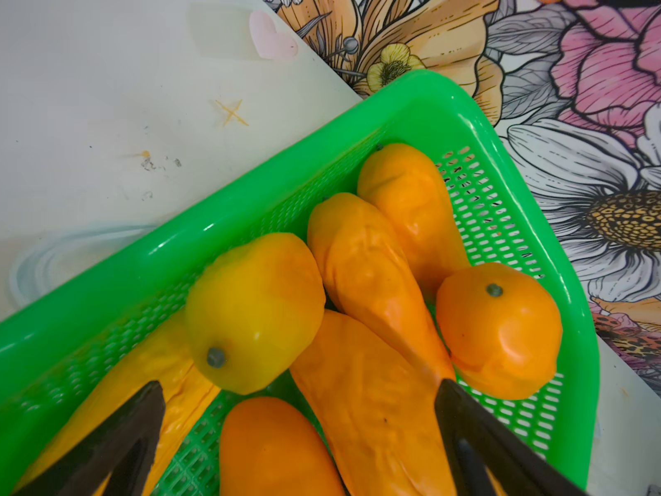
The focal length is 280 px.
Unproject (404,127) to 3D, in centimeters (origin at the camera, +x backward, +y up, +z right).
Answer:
(-21.9, 8.7, 5.5)

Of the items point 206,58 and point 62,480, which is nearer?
point 62,480

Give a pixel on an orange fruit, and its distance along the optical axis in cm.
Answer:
(365,411), 13.5 cm

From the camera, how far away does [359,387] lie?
0.456 feet

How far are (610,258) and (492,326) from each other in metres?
0.324

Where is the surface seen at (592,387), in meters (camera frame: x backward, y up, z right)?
(-0.235, -0.098, 0.197)

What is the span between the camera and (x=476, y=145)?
0.228 meters

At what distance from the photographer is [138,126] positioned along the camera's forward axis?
0.176m

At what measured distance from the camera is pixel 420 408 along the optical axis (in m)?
0.142

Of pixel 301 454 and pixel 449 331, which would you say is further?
pixel 449 331

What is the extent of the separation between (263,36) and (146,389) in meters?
0.274

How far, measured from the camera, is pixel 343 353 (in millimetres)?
148

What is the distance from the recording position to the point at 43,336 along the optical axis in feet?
0.234

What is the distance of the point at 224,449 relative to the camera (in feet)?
0.457

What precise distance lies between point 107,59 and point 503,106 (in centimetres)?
31.9

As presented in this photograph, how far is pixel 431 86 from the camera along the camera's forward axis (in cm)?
20.0

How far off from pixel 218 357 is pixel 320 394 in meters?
0.074

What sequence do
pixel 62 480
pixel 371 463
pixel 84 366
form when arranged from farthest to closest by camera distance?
pixel 371 463
pixel 84 366
pixel 62 480
